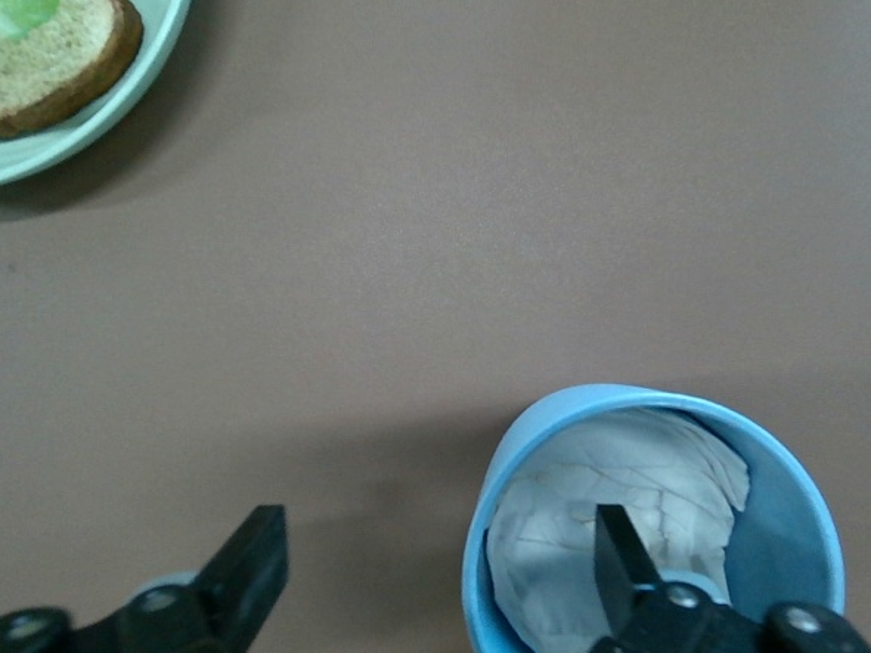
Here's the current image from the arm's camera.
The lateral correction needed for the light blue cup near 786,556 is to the right.
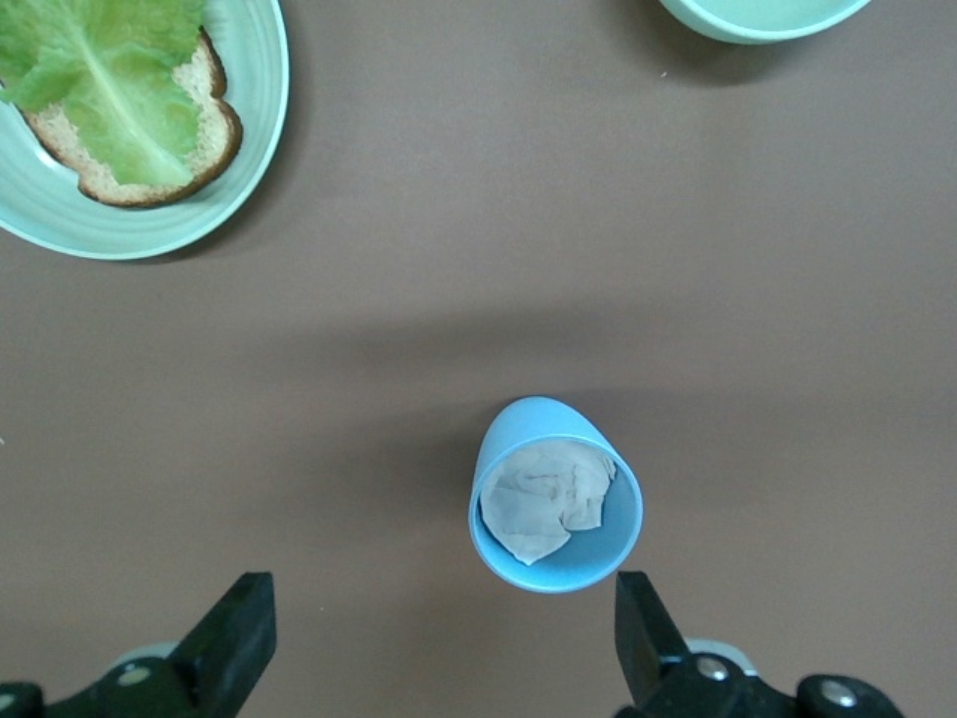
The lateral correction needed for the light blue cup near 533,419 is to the right.
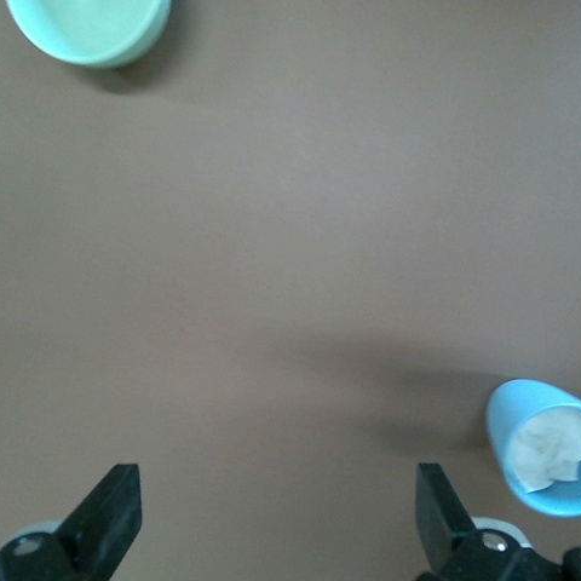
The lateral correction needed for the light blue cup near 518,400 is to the right.
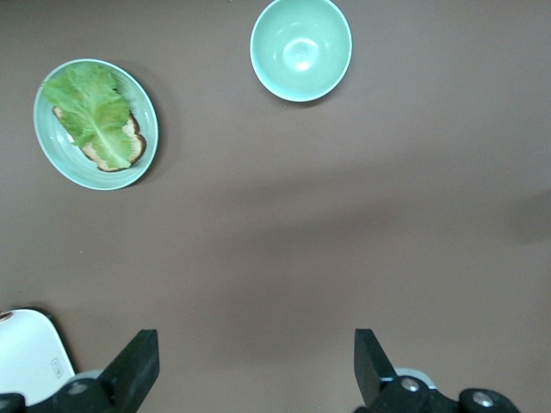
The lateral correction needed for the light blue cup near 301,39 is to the right.
